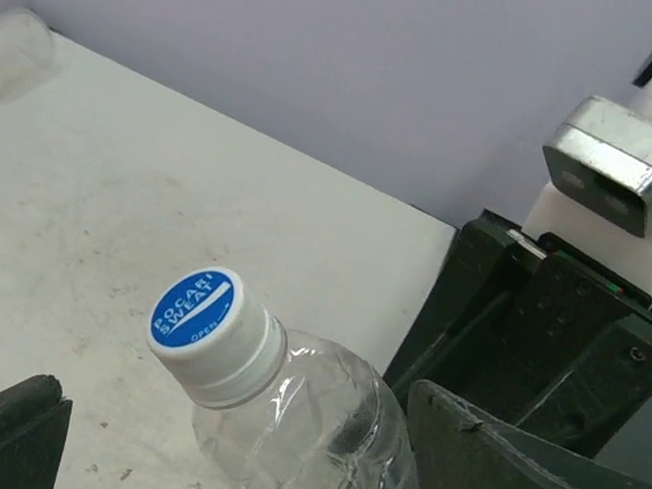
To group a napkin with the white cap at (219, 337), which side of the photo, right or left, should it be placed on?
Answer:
left
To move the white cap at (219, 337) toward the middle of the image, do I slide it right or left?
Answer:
right
